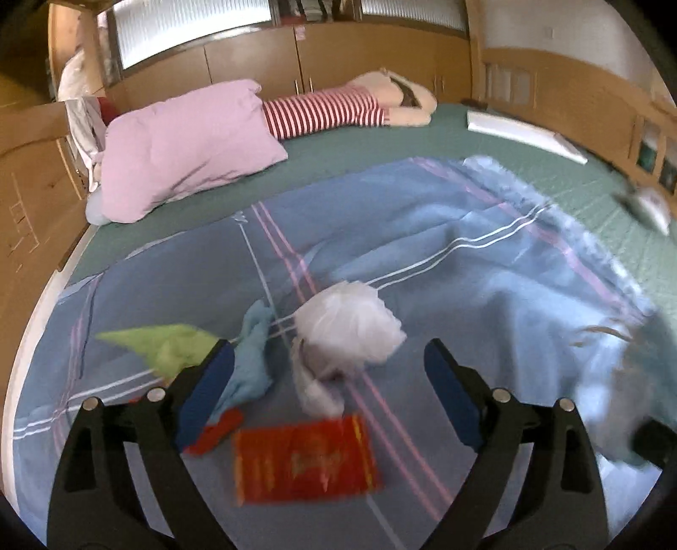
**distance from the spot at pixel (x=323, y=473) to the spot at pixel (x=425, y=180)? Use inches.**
about 17.4 inches

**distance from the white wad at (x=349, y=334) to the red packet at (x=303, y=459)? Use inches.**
about 3.4 inches

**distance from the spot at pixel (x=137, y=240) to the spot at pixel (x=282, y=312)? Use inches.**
about 15.4 inches

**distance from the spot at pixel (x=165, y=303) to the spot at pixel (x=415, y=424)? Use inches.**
about 11.6 inches

